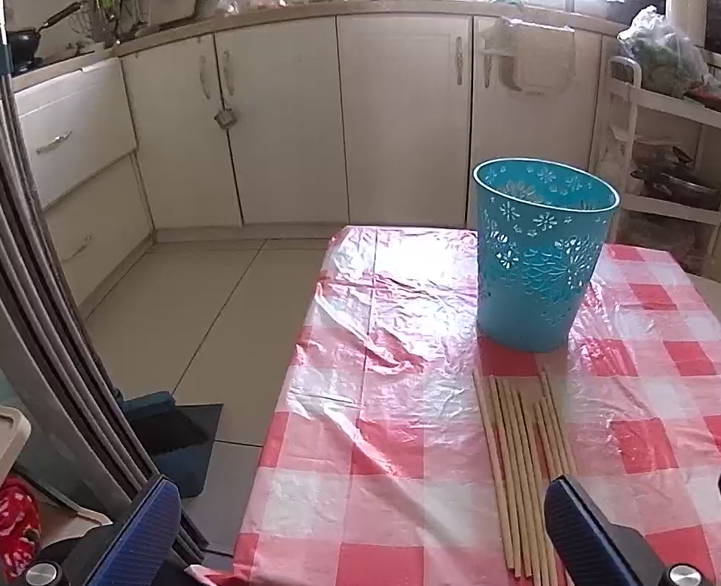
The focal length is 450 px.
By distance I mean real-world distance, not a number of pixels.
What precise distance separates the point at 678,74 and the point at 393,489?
1.220m

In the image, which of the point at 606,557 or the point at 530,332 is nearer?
the point at 606,557

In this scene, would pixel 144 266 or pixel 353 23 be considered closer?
pixel 353 23

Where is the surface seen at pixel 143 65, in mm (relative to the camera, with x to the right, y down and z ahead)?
(-749, -825, 1322)

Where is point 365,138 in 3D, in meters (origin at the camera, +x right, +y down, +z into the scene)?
(0.015, -0.503, 1.421)

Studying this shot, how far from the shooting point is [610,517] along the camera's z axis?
11.17 inches

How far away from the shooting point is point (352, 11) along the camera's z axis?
3.874 ft

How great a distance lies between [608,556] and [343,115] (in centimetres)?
145.7

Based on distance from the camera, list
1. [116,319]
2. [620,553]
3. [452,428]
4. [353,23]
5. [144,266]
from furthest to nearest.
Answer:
[144,266], [116,319], [353,23], [452,428], [620,553]

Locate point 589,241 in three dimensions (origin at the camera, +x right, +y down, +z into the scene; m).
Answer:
(0.207, -0.052, 0.374)

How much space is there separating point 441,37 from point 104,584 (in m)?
1.428

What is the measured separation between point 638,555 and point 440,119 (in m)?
1.424

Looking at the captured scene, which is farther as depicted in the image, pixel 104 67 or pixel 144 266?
pixel 144 266

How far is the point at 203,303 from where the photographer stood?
1.386 meters

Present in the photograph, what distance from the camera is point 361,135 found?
141.3 cm

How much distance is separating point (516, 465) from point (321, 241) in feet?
4.549

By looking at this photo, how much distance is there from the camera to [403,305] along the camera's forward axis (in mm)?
538

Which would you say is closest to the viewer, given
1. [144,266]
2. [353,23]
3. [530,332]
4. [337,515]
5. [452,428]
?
[337,515]

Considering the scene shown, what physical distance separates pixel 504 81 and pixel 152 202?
1353 millimetres

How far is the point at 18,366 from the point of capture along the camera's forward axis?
1.224ft

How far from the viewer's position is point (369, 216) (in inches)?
62.34

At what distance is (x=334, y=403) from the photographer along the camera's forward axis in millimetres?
412

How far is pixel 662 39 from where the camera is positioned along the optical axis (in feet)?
2.791
